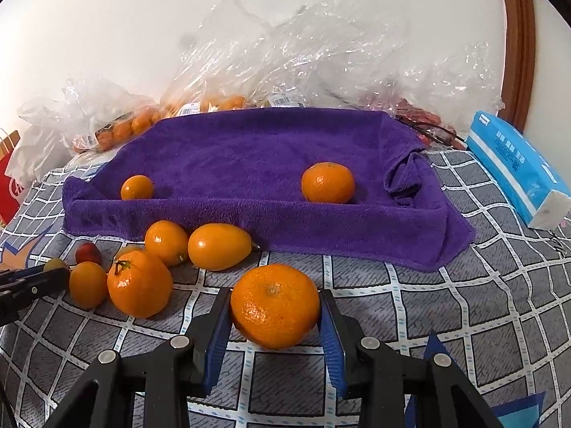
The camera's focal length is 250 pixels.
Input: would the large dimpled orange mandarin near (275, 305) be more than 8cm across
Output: no
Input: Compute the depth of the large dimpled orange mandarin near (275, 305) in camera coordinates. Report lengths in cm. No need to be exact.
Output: The camera sees the large dimpled orange mandarin near (275, 305) at a depth of 10cm.
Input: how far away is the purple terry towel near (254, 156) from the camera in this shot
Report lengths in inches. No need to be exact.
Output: The purple terry towel near (254, 156) lies at roughly 11in from the camera.
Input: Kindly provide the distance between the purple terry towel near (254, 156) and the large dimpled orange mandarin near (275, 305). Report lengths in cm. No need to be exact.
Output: The purple terry towel near (254, 156) and the large dimpled orange mandarin near (275, 305) sit about 21cm from each other.
